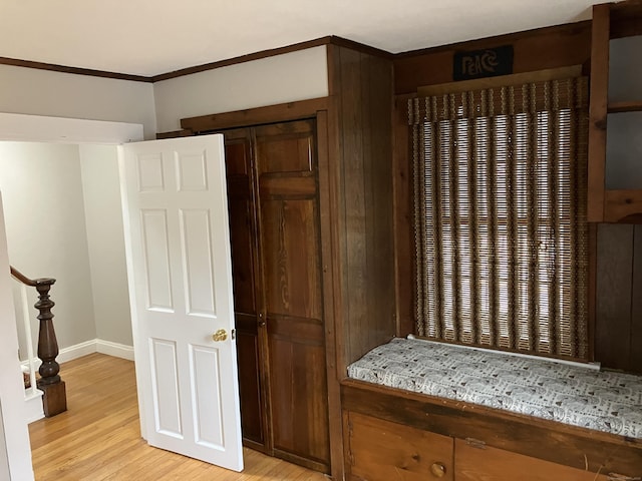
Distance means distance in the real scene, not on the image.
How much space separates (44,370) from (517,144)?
11.5 ft

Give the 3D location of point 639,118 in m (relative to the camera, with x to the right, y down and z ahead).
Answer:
(1.46, -0.56, 2.41)

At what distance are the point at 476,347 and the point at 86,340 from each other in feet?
12.7

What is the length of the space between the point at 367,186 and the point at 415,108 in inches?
21.2

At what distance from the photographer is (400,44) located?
9.04 feet

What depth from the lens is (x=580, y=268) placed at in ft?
8.54

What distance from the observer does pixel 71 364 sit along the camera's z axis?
16.1 ft

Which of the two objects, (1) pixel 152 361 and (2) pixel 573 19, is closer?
(2) pixel 573 19

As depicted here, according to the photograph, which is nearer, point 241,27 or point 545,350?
point 241,27

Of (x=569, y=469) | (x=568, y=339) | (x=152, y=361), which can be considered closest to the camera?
(x=569, y=469)

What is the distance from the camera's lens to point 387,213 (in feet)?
10.0

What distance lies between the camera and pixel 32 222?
4.70 metres

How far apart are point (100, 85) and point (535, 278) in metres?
2.64

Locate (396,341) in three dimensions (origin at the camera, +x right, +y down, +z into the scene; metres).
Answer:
(0.45, 0.60, 3.12)

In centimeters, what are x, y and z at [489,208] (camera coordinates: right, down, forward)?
(90, -17, 281)

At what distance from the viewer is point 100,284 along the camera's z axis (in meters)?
5.11

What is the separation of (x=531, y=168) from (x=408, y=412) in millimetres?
1362

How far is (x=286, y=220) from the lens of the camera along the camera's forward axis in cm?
287

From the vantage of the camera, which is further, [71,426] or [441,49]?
[71,426]

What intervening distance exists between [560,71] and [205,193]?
1898 mm

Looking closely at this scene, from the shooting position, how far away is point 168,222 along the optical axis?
9.82 ft

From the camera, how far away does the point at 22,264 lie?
15.2ft

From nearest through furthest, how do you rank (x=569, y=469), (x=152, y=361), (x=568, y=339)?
(x=569, y=469) < (x=568, y=339) < (x=152, y=361)
